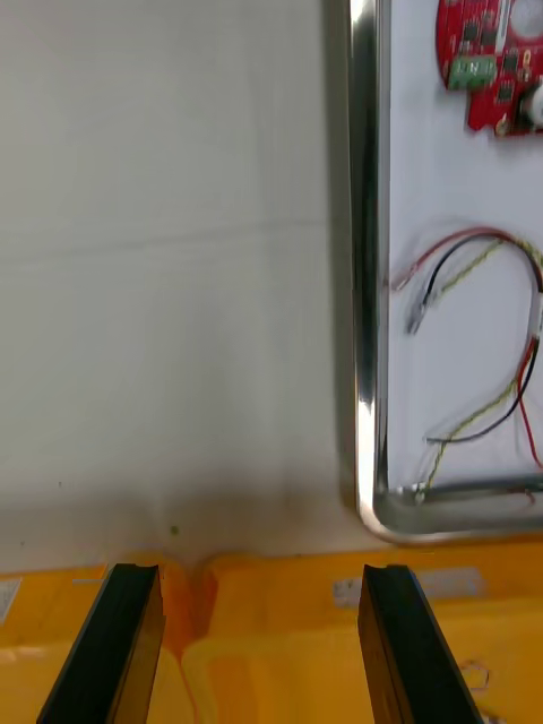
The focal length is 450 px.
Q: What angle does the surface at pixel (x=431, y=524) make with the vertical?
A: 31 degrees.
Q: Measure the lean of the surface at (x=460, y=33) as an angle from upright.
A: 84 degrees.
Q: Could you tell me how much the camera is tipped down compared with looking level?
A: 66 degrees.
